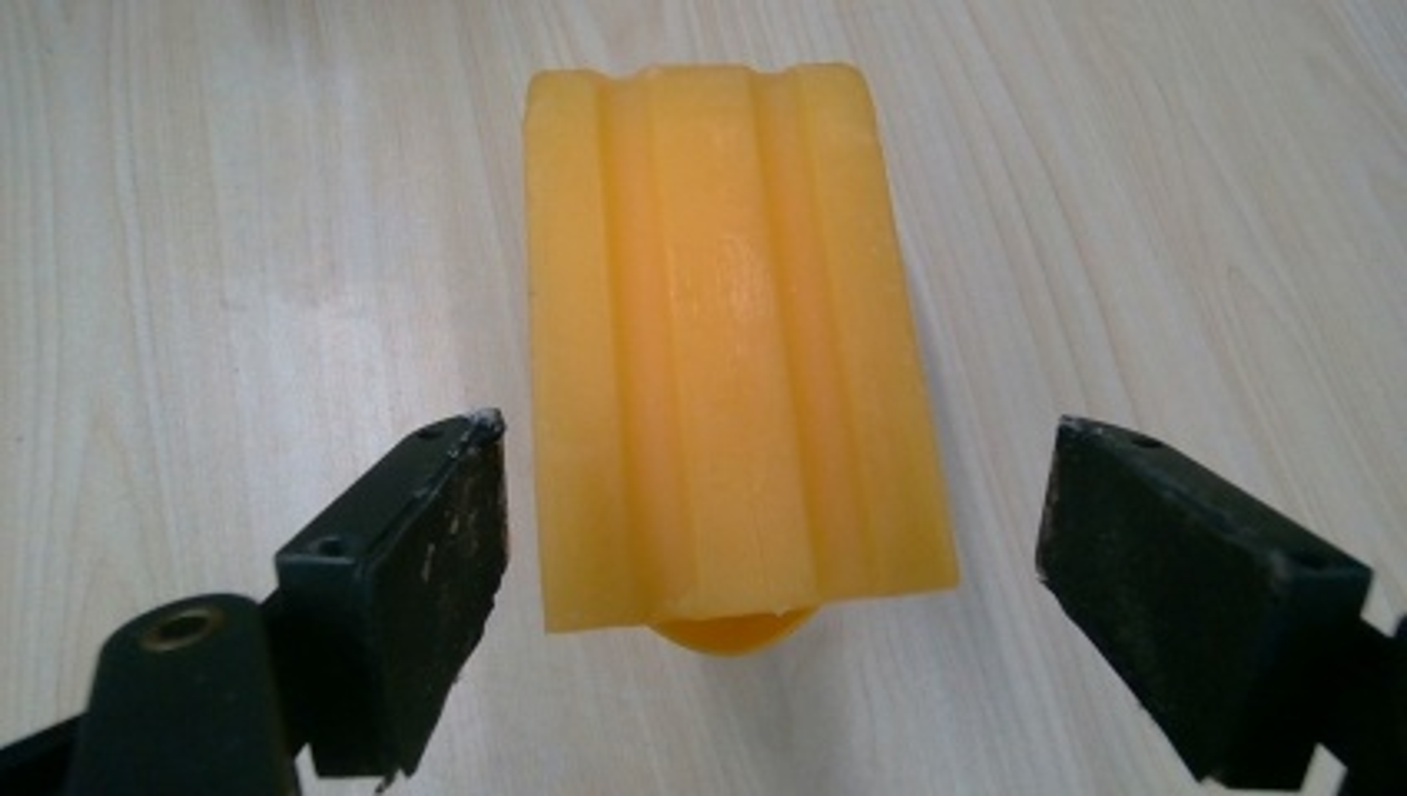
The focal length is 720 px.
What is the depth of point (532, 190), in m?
0.135
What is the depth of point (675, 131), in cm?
14.0
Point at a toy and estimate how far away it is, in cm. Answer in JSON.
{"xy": [731, 333], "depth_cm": 13.0}
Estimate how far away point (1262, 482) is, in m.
0.225
